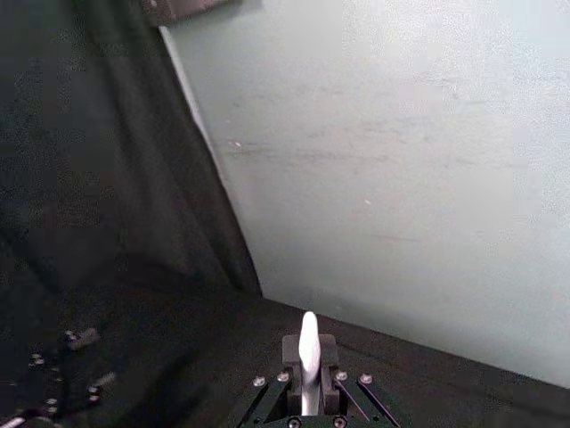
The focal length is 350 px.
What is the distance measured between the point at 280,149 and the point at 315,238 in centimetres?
25.1

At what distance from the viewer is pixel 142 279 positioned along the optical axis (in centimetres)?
79.0

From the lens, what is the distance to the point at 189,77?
856 millimetres

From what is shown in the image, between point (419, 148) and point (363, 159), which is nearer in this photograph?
point (419, 148)

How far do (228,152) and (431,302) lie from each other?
626 mm

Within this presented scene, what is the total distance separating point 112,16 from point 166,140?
286mm

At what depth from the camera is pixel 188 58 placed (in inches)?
32.43

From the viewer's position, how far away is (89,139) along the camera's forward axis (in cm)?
80.1

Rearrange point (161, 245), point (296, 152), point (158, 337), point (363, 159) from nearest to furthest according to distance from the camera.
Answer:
1. point (158, 337)
2. point (363, 159)
3. point (296, 152)
4. point (161, 245)

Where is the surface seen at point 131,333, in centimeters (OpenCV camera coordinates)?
(-28.1, 21.9, 64.1)

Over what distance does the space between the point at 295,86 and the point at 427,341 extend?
0.71m

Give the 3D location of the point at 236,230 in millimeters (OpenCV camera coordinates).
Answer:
(-139, 46, 1024)

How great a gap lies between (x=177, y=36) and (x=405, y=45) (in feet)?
1.71

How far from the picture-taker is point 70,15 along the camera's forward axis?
0.72 metres

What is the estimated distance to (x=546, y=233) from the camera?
60.2 centimetres

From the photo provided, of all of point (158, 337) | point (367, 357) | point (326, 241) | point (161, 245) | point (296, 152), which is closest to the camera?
point (367, 357)

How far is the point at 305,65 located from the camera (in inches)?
26.67

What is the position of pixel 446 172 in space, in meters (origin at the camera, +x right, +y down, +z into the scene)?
(0.298, -0.077, 0.641)

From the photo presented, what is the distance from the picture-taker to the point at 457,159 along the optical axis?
618 mm

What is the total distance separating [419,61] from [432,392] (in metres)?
0.49

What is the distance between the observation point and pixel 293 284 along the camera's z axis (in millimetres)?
1072

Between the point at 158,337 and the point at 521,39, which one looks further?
the point at 158,337

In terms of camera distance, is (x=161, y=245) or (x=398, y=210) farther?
(x=161, y=245)
